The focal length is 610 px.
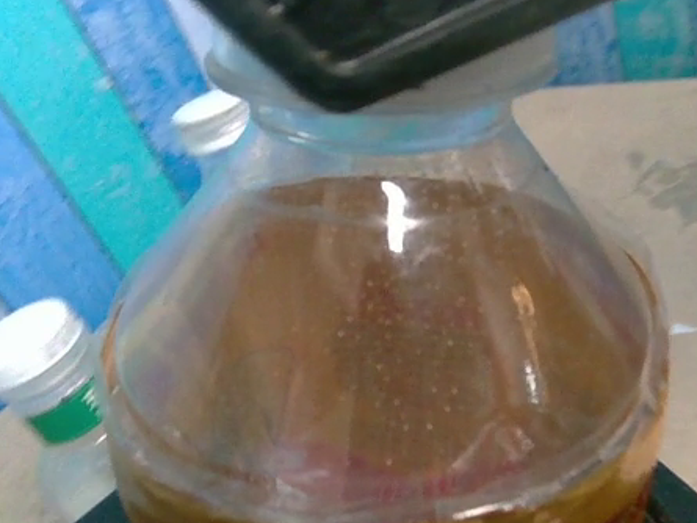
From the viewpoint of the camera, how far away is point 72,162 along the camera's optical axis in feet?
1.861

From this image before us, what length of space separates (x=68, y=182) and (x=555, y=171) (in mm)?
434

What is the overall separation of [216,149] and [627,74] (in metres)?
0.560

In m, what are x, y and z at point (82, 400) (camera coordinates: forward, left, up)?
(0.258, 0.107, -0.056)

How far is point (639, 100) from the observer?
22.27 inches

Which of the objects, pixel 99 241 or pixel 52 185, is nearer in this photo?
pixel 52 185

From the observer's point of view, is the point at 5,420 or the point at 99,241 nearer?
the point at 5,420

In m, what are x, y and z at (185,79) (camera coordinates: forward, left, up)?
(0.641, 0.169, 0.190)

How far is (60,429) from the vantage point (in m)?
0.259

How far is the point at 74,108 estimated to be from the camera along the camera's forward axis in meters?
0.564

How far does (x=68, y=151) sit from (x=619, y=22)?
1.884 ft

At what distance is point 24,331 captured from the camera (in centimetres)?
25.3

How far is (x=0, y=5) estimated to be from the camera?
1.680 feet

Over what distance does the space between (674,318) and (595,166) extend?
19.6cm

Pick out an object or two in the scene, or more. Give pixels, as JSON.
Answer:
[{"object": "amber bottle", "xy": [379, 400]}]

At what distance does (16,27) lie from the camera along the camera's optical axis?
522 mm

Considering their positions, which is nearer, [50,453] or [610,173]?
[50,453]

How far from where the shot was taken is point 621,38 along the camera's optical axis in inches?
25.26
